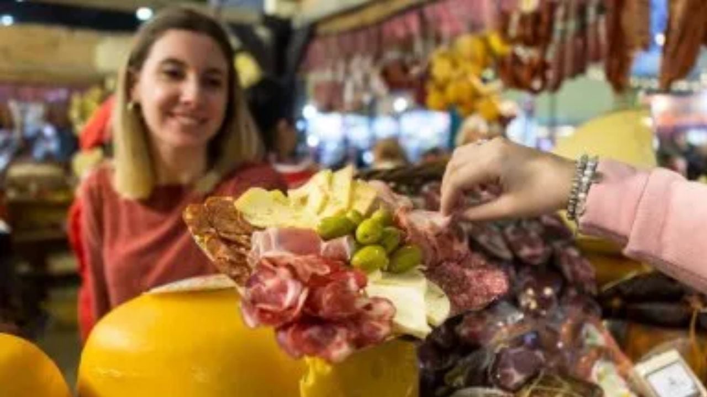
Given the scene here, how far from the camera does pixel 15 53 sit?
3.86 m

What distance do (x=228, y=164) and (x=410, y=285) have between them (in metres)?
0.74

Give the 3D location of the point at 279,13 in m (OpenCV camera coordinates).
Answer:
(-0.54, -1.35, 5.36)

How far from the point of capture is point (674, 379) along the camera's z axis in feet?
2.92

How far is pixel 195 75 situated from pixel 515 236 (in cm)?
53

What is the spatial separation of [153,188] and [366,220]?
75cm

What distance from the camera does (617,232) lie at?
2.24 feet

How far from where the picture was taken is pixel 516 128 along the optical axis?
577cm

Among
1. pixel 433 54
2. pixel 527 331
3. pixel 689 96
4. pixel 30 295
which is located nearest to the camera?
pixel 527 331

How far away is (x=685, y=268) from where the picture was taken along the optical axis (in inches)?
26.1

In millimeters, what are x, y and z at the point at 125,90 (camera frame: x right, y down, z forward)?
(-400, -189, 1285)

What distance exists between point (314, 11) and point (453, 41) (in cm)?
121

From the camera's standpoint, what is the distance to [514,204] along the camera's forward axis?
70cm

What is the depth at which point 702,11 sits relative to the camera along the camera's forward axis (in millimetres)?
1536

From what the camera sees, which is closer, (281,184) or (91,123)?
(281,184)

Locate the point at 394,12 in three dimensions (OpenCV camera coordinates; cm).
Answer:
(24, -110, 435)

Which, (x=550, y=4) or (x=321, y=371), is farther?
(x=550, y=4)

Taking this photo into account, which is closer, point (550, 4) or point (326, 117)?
point (550, 4)

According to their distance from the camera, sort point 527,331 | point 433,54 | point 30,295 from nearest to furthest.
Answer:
point 527,331 < point 30,295 < point 433,54

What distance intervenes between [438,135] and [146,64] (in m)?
5.29

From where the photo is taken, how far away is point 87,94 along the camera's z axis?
6.07 metres

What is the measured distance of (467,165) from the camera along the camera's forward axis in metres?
0.70

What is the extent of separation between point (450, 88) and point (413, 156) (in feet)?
6.77
